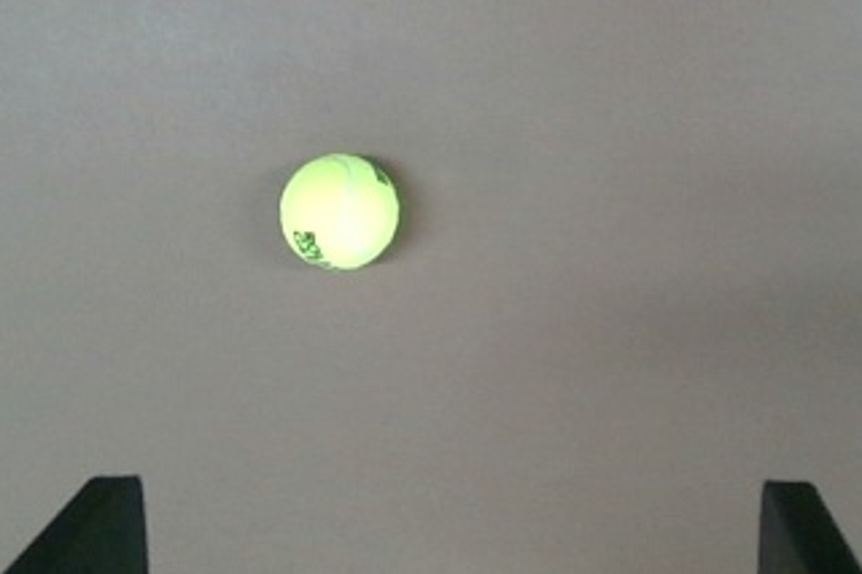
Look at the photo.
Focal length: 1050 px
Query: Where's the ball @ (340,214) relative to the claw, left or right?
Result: left
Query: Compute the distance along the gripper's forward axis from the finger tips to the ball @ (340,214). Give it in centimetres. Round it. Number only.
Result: 43
